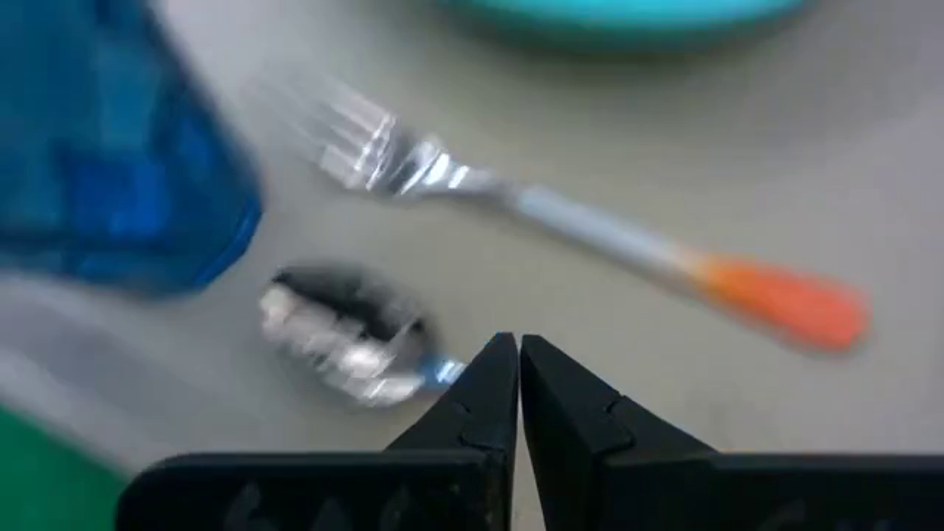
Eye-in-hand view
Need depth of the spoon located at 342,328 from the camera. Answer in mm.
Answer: Approximately 137 mm.
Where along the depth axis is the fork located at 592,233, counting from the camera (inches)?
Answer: It's about 6.1 in away.
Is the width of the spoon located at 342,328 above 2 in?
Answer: no
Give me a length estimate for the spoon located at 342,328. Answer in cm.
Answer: Best guess, 5.9 cm.
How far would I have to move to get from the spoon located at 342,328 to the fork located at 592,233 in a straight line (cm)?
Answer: roughly 8.3 cm
